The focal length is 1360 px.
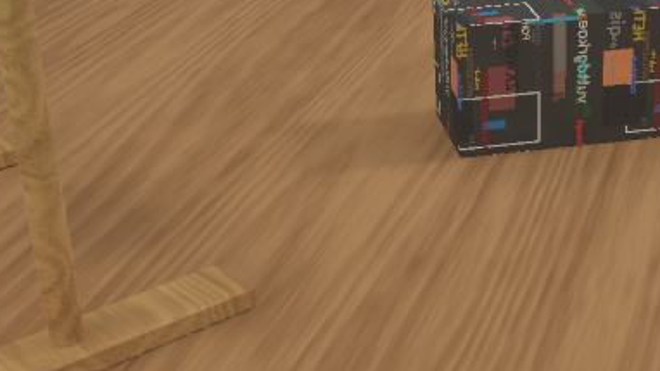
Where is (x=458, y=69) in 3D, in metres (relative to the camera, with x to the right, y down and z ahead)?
(0.066, -0.059, 0.697)

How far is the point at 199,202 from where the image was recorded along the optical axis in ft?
2.25

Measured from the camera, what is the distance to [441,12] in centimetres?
72.7

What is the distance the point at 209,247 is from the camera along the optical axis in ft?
2.10

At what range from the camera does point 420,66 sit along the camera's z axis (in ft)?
2.81

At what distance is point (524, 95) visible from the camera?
70.7 cm

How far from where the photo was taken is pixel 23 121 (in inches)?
19.67

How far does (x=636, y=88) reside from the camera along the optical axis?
71.3 centimetres

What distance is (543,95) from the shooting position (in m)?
0.71

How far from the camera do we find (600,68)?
2.316 ft
